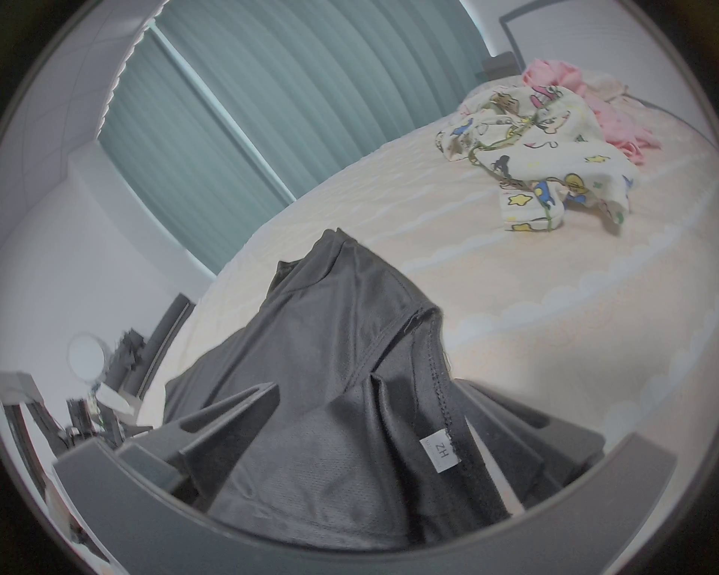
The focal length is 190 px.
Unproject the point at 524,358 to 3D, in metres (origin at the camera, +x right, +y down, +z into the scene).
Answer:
(0.088, 0.038, 0.081)

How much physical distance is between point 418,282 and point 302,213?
0.61 meters

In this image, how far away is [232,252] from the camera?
6.399ft

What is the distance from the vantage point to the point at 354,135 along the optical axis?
43.95 inches

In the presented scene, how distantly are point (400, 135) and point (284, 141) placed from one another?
83.0 cm

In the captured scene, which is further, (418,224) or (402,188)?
(402,188)

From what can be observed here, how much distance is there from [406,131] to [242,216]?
5.160 ft

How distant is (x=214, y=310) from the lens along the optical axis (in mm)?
525

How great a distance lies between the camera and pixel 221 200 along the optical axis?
1486mm

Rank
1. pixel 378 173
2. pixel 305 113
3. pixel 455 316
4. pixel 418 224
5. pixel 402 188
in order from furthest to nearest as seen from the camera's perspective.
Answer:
1. pixel 305 113
2. pixel 378 173
3. pixel 402 188
4. pixel 418 224
5. pixel 455 316

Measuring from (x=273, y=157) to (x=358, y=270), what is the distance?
1574 millimetres

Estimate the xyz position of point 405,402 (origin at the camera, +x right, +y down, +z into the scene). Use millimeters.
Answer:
(25, 63, 96)

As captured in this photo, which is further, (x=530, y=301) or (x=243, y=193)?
(x=243, y=193)

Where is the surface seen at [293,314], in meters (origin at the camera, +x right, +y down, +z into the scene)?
(-0.076, 0.030, 0.217)

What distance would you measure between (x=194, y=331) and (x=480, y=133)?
90.0 centimetres

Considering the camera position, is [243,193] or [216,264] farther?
[216,264]

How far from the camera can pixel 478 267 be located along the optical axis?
0.13 metres

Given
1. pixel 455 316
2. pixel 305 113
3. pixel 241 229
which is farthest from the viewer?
pixel 241 229

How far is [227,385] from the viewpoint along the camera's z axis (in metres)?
0.21

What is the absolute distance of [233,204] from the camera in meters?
1.52

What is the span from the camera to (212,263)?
2100 millimetres

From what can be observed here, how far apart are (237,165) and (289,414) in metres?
1.84

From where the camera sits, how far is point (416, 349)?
0.376 feet
